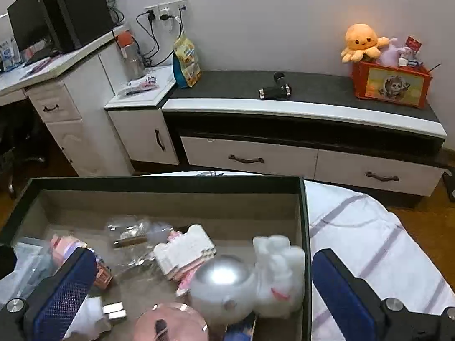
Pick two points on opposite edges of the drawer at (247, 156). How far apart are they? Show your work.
True span ≈ 58.2 cm
Opposite edges: (184, 149), (315, 164)
Apparent span = √((315 − 184)² + (164 − 149)²) = 132 px
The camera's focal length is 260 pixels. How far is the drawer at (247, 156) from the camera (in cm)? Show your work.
Depth = focal length × true span ÷ apparent span = 260 × 58.2 ÷ 132 = 114.6 cm
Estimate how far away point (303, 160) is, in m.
0.98
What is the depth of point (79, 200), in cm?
24.9
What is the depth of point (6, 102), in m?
1.08
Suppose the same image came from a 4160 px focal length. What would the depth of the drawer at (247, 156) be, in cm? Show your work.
Depth = focal length × true span ÷ apparent span = 4160 × 58.2 ÷ 132 = 1834.2 cm
